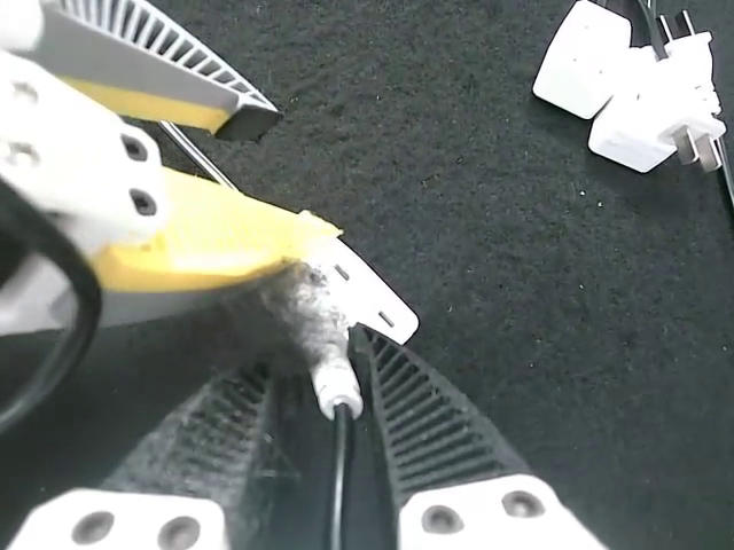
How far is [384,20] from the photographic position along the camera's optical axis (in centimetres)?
23.9

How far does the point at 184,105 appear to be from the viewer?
0.114 meters

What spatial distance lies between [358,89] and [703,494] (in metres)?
0.202

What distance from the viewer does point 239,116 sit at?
12.1 cm

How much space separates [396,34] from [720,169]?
0.157 m

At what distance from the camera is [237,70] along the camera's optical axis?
21.9 centimetres

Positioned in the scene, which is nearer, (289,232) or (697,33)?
(289,232)

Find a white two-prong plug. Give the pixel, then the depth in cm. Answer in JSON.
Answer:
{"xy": [335, 395], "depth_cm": 11.8}

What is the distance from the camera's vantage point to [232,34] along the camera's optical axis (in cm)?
22.5

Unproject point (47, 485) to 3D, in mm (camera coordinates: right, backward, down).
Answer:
(-96, -161, 67)

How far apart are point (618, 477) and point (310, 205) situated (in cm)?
14.7

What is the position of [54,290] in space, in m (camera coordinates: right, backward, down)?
(-0.043, -0.073, 0.003)

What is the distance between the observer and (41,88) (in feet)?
0.230

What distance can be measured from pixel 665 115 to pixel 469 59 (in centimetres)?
8.5

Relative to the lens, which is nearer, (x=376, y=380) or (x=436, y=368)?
(x=376, y=380)

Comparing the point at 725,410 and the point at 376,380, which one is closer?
the point at 376,380

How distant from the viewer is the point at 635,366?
0.196m

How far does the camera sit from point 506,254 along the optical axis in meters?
0.206
